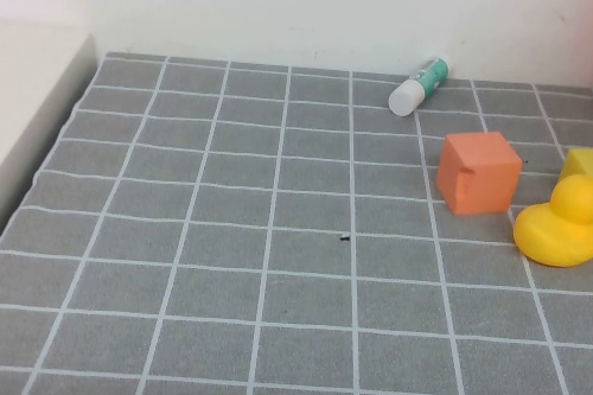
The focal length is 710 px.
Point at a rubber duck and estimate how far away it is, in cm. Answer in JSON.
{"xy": [558, 234], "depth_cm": 43.2}
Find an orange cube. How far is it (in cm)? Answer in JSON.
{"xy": [478, 171], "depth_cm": 46.0}
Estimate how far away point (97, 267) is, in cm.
42.1
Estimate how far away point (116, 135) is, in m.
0.534
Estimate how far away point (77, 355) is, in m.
0.368
